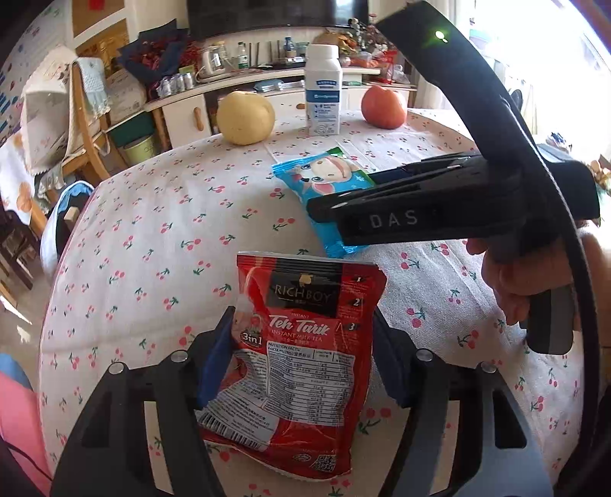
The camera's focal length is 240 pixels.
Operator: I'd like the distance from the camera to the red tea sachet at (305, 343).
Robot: 9.7cm.
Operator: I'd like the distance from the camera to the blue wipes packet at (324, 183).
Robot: 18.1cm.
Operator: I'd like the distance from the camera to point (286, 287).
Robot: 10.3cm.
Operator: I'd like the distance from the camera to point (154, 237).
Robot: 18.6cm.
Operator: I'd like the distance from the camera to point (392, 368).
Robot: 7.2cm.
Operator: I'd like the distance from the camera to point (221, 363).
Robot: 8.3cm.
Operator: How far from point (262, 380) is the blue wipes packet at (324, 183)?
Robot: 14.6cm.
